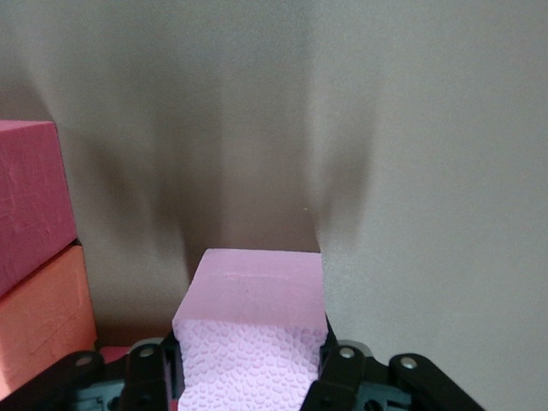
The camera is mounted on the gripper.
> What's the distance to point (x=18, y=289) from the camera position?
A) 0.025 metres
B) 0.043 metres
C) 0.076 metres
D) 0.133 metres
D) 0.133 metres
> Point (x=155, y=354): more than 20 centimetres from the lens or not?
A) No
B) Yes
A) No
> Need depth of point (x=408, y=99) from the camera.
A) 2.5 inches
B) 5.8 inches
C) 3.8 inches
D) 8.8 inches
B) 5.8 inches
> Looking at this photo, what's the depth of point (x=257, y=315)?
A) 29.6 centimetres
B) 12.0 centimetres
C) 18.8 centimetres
B) 12.0 centimetres
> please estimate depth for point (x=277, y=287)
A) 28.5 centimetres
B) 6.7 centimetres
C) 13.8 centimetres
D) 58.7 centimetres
C) 13.8 centimetres
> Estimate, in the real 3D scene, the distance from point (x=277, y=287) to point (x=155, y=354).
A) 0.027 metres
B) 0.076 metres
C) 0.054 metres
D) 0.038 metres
C) 0.054 metres
